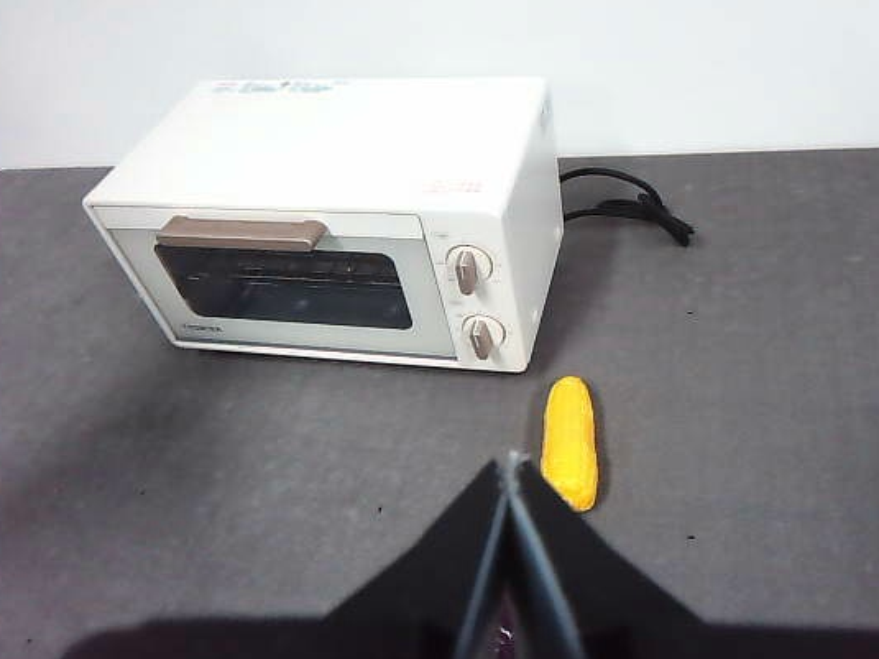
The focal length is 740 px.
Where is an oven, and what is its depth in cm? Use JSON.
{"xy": [339, 222], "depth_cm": 57.1}
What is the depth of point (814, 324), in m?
0.697
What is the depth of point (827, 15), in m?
0.786
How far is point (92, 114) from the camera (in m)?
0.999
